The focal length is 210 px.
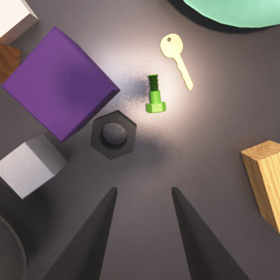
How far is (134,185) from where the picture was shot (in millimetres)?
216

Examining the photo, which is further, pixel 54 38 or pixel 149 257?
pixel 149 257

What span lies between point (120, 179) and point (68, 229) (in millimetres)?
83

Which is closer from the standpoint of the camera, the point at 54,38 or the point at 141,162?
the point at 54,38

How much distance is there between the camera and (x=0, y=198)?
216mm

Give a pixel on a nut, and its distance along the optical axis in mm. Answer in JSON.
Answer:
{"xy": [107, 146], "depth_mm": 190}

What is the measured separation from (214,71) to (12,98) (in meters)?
0.19

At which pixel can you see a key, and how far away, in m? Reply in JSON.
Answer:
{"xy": [174, 53], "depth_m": 0.184}

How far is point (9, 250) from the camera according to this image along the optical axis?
0.740 ft

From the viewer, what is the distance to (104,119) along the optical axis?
0.586 ft

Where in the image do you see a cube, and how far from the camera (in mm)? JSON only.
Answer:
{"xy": [60, 85], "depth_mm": 139}

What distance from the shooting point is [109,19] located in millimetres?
179

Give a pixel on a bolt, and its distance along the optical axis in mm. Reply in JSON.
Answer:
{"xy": [155, 96], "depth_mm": 183}

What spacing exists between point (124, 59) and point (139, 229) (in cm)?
17.7

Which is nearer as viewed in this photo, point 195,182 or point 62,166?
point 62,166

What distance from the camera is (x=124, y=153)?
0.19 metres

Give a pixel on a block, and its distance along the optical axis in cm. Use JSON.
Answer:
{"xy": [31, 165], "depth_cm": 17.0}

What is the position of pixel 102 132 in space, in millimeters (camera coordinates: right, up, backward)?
(-36, 8, -201)

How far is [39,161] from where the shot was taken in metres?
0.17

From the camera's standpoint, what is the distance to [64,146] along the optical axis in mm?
205

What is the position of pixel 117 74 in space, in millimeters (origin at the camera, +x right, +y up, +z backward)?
(-20, 60, -190)

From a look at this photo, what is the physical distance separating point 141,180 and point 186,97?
95 millimetres
